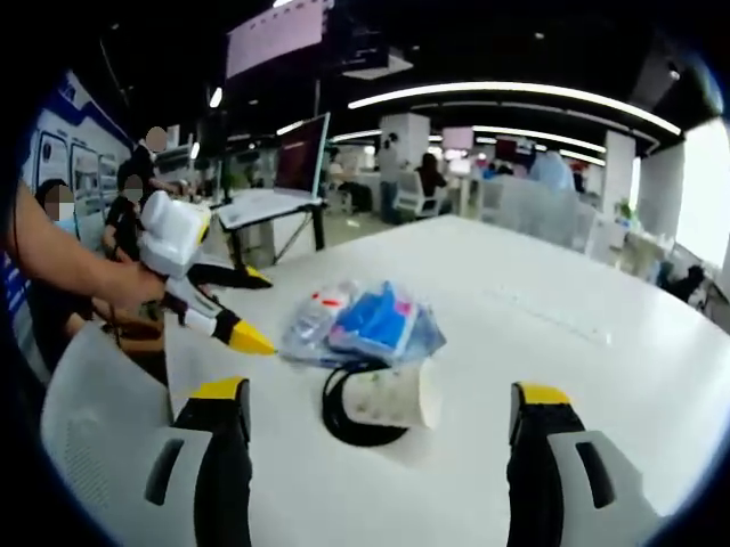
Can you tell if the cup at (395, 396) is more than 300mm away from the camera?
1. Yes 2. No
2.
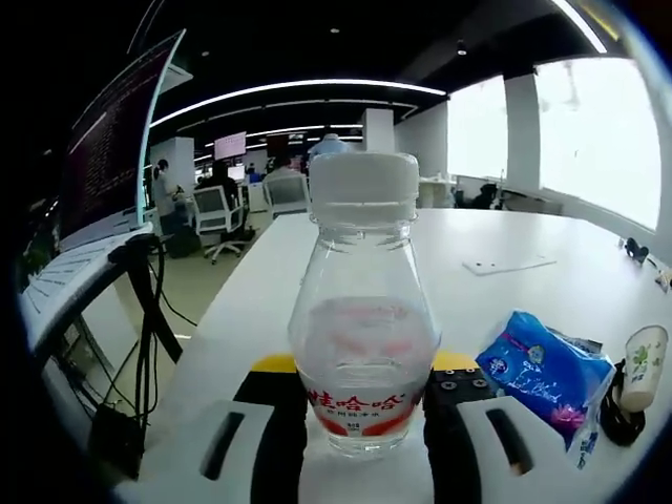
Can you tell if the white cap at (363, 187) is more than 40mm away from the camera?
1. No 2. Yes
2.
